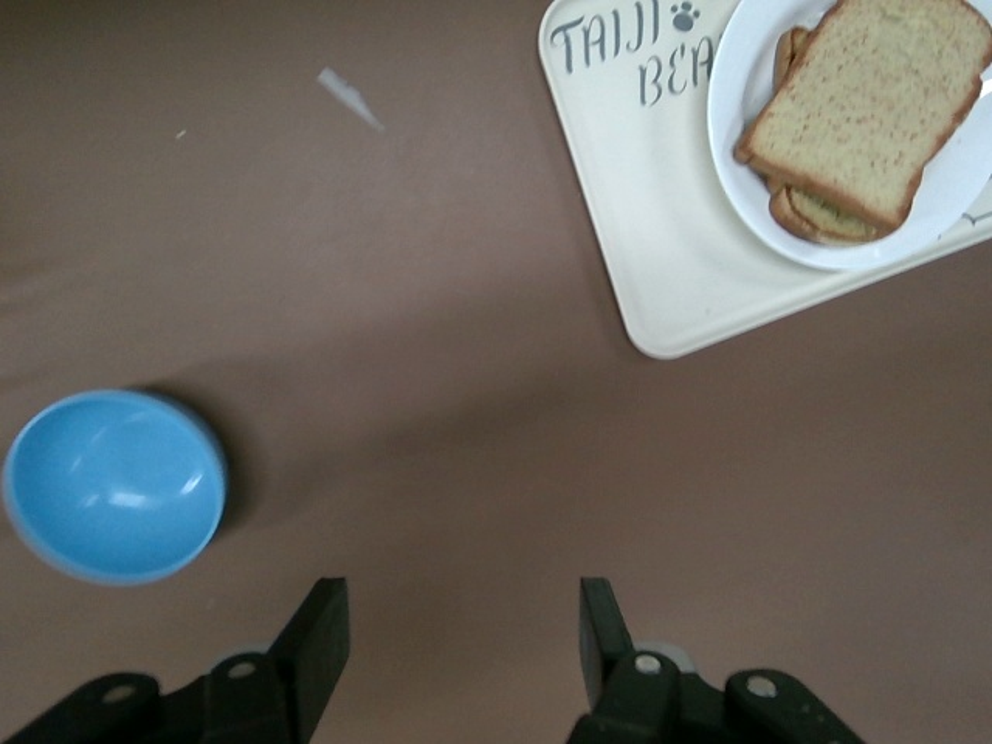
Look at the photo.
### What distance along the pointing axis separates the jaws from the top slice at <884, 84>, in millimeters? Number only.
238

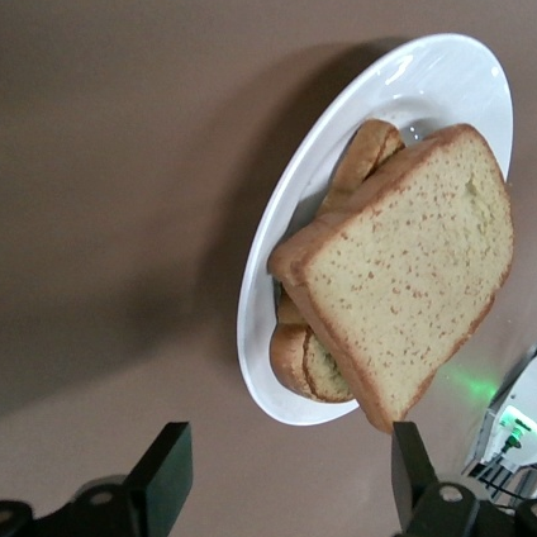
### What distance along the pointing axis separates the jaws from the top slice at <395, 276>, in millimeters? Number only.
65

